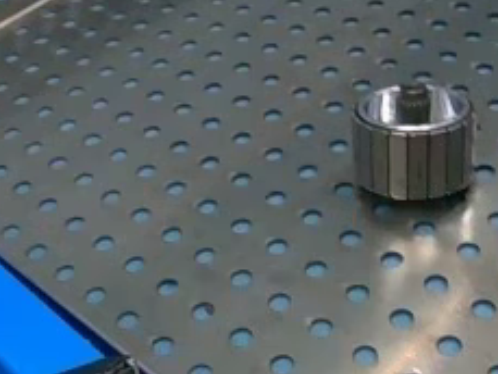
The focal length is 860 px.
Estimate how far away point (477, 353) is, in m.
0.225
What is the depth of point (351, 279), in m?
0.251
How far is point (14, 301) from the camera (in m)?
0.158
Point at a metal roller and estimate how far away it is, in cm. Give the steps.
Pixel: (416, 127)
Opposite edges: (353, 142), (472, 142)
Apparent span = 472 - 353 = 119 px
Real span: about 3.6 cm
Depth = focal length * real span / apparent span = 860 * 3.6 / 119 = 26.0 cm
